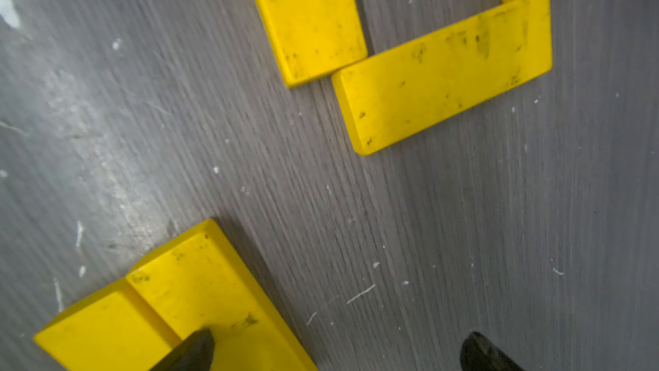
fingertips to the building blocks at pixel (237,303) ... 0.04m
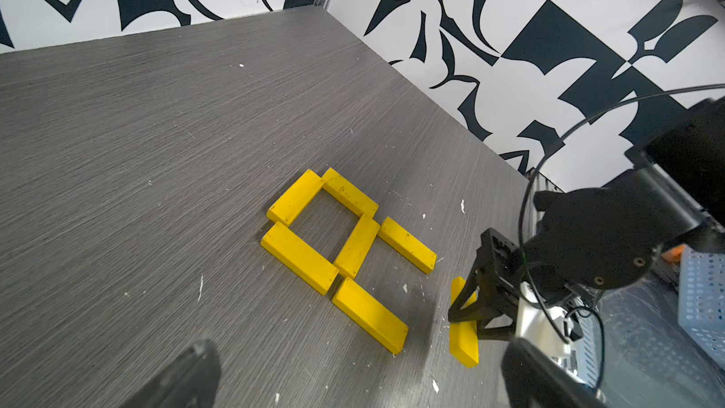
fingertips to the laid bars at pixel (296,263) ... 0.24m
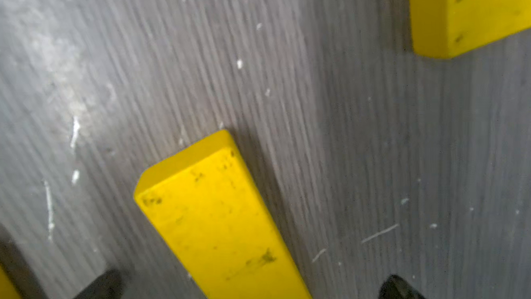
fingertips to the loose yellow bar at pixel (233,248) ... 0.03m
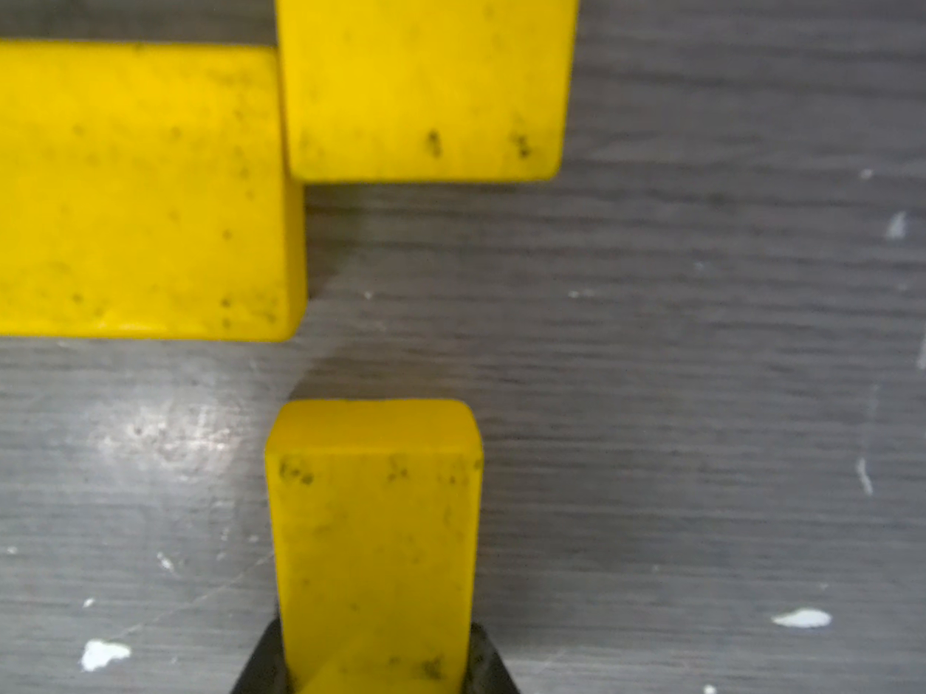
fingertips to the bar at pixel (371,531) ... 0.04m
